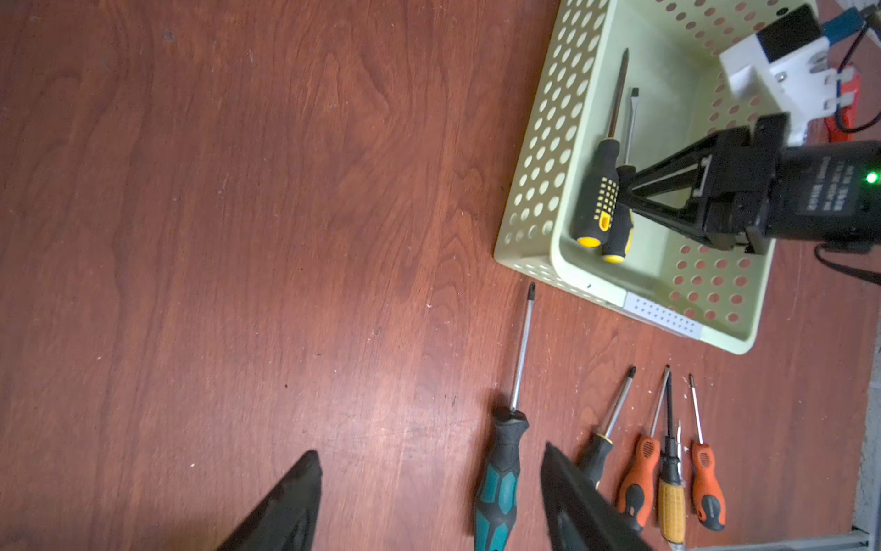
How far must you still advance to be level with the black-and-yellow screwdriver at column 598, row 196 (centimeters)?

~20.2 cm

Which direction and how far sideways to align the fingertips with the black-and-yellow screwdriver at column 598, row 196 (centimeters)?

14.2 cm to the right

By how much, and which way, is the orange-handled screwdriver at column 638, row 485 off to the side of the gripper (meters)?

0.199 m to the right

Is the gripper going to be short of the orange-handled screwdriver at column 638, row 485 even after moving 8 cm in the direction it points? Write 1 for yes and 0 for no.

1

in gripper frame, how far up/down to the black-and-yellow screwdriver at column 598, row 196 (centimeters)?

3.1 cm up

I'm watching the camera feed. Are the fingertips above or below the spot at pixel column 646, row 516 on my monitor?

above

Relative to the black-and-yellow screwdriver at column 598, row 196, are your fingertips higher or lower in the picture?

lower

